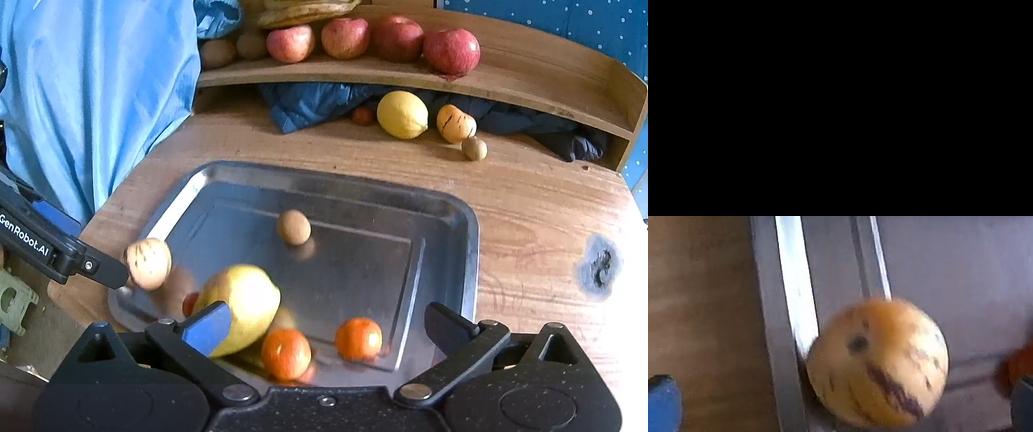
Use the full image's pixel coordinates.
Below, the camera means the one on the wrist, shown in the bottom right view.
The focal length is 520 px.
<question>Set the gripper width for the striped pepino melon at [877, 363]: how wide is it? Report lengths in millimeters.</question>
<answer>52 mm</answer>
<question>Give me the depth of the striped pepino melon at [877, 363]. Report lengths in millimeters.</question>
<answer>172 mm</answer>
